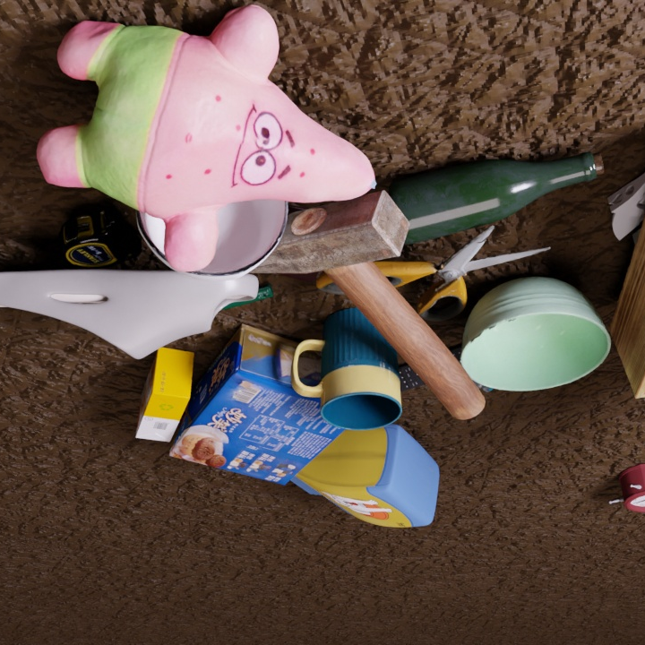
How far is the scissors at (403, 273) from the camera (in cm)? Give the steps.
Edges: (317, 286), (549, 247)
Actual size across the view ≈ 21.9 cm
Apparent size = √((549 - 317)² + (286 - 247)²) = 235 px
Focal length ≈ 820 px
Distance from the camera = focal length × actual size / apparent size = 820 × 21.9 / 235 = 76.4 cm
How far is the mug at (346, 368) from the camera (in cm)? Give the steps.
Edges: (350, 307), (349, 429)
Actual size across the view ≈ 12.8 cm
Apparent size = √((350 - 349)² + (429 - 307)²) = 122 px
Distance from the camera = focal length × actual size / apparent size = 820 × 12.8 / 122 = 86.0 cm
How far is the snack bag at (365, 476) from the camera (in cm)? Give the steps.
Edges: (291, 480), (439, 480)
Actual size across the view ≈ 20.4 cm
Apparent size = 439 - 291 = 148 px
Distance from the camera = focal length × actual size / apparent size = 820 × 20.4 / 148 = 113.0 cm
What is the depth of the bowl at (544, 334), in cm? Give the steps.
Edges: (462, 339), (610, 339)
Actual size across the view ≈ 15.1 cm
Apparent size = 610 - 462 = 148 px
Distance from the camera = focal length × actual size / apparent size = 820 × 15.1 / 148 = 83.7 cm
